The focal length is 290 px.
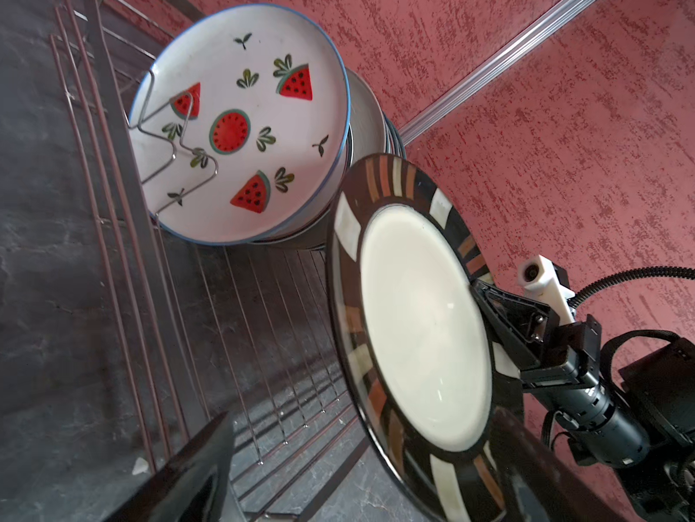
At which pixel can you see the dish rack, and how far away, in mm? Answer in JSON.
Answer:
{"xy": [264, 316], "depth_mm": 340}

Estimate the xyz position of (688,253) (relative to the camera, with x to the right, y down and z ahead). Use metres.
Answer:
(0.654, -0.013, 0.528)

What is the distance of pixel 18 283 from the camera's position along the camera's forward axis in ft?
0.62

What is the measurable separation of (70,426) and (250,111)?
0.809 ft

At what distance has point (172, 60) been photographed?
28.3 cm

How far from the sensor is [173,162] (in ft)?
0.91

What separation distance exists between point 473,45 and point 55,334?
2.742 feet

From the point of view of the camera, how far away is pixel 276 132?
0.26 metres

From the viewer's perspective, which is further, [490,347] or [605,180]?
[605,180]

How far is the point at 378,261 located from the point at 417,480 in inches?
4.04

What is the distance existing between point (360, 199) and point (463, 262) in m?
0.15

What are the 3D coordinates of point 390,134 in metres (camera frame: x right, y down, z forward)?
(0.048, -0.131, 0.321)

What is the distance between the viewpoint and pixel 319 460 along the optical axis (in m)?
0.31

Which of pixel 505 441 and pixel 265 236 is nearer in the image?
pixel 505 441

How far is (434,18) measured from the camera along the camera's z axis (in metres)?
0.56

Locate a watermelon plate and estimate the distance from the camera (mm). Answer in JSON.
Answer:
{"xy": [241, 122], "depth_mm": 270}

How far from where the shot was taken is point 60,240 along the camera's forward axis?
218mm

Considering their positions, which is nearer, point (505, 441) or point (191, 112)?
point (505, 441)

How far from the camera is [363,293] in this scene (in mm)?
151
